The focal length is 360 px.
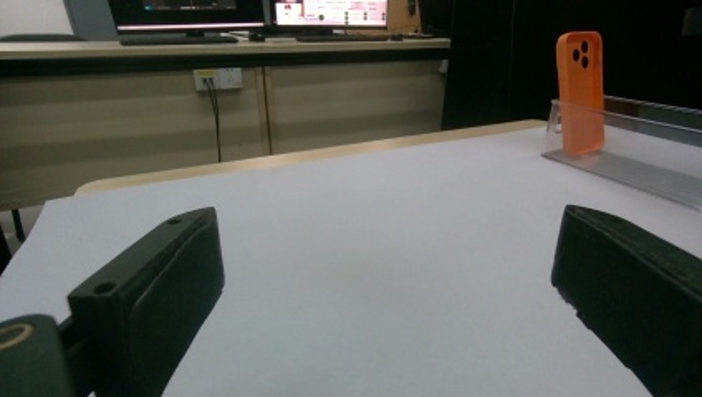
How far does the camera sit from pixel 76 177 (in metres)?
1.26

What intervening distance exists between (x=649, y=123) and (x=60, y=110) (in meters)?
1.50

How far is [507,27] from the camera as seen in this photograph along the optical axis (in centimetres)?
133.9

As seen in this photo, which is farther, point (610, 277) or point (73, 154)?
point (73, 154)

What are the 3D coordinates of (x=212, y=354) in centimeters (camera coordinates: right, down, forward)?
(-7.7, 8.6, 19.7)

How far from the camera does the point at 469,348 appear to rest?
0.20 meters

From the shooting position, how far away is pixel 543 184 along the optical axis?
15.66 inches

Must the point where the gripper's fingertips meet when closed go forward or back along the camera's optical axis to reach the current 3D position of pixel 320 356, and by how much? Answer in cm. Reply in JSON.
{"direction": "forward", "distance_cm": 8.3}

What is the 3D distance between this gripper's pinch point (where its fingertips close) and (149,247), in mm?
65

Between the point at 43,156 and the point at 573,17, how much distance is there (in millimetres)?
1807

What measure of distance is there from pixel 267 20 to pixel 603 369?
180.8 centimetres

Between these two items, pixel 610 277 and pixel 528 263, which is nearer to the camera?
pixel 610 277

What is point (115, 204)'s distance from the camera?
1.136 feet

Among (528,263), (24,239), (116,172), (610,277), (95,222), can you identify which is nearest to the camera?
(610,277)

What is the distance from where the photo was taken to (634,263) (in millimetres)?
70

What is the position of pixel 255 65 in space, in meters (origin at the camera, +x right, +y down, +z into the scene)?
(-0.363, -0.505, 1.356)

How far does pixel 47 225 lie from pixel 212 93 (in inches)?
45.28

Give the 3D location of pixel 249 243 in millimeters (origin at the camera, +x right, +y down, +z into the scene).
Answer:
(-83, 37, 290)

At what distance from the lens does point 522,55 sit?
1.34m

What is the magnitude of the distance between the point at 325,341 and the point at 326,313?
0.84 inches

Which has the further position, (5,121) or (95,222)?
(5,121)

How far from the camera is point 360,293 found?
24.1 centimetres

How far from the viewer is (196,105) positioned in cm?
133.7

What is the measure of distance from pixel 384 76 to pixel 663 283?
1.72m

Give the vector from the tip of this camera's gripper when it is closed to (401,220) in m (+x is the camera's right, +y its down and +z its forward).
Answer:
(0.035, 0.013, 0.212)

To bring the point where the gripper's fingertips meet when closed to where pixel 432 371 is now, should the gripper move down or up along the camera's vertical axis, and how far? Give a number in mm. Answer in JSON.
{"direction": "down", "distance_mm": 84}

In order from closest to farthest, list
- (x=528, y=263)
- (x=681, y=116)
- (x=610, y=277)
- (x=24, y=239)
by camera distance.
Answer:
(x=610, y=277), (x=528, y=263), (x=681, y=116), (x=24, y=239)
